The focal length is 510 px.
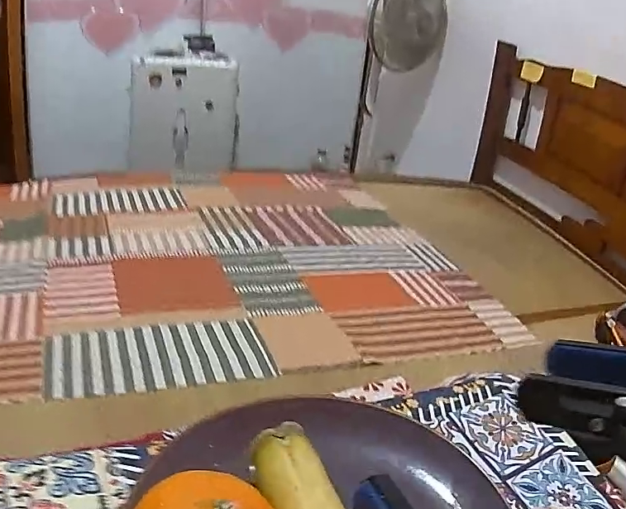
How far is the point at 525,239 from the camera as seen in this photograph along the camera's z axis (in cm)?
135.0

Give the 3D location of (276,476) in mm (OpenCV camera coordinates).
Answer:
(-13, 97, 210)

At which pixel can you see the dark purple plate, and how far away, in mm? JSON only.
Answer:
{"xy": [448, 498], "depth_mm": 244}

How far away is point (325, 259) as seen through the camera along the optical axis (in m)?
0.95

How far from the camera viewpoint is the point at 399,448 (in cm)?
27.0

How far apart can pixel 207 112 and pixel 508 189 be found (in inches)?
41.42

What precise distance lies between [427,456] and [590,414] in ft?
0.43

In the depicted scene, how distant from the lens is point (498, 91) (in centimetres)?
162.8

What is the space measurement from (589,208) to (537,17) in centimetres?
63.7

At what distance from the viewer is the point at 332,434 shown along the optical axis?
10.66 inches

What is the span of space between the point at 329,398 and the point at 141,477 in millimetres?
119

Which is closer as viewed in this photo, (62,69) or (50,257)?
(50,257)

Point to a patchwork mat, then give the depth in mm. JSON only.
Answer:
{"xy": [159, 300], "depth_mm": 733}

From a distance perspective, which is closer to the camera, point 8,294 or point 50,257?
point 8,294

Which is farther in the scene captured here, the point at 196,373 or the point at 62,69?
the point at 62,69

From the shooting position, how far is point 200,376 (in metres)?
0.59

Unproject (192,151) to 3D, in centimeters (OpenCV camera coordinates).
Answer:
(-40.3, -36.3, 171.4)

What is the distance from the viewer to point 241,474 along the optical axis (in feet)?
0.78

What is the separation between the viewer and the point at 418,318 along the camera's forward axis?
82.5 centimetres
